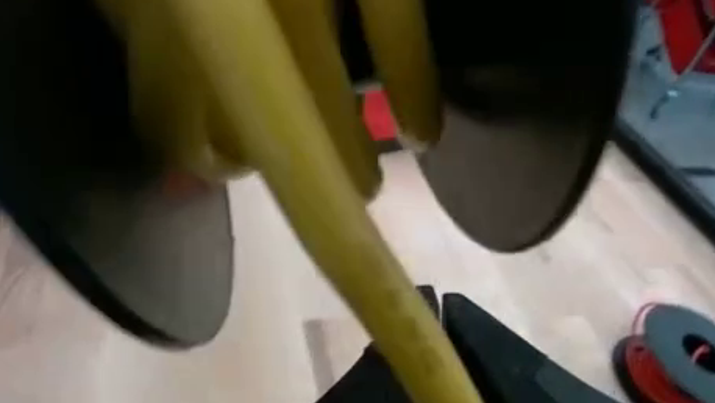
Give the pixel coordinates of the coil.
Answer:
[281, 49]

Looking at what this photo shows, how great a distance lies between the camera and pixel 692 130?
263.5 centimetres

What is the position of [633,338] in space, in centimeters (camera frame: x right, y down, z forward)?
(16.7, 8.3, 29.0)

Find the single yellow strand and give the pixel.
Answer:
[414,338]

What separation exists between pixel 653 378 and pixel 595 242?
0.130 m

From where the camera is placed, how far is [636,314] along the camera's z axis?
0.313m

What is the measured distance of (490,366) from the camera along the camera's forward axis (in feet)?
0.228

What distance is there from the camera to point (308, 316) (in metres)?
0.261

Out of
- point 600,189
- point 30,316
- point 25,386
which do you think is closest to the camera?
point 25,386

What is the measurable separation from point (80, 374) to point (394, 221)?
193 millimetres

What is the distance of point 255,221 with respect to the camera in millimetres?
305

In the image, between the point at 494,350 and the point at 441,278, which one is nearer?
the point at 494,350

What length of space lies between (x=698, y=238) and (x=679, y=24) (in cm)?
279.7

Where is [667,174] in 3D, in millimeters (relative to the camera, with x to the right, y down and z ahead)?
(289, -26, 450)

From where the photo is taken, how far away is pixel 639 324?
30.5cm

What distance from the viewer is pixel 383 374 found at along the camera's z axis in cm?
6.7

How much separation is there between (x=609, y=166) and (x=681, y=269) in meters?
0.133

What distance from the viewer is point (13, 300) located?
0.764 feet

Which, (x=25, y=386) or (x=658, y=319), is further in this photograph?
(x=658, y=319)
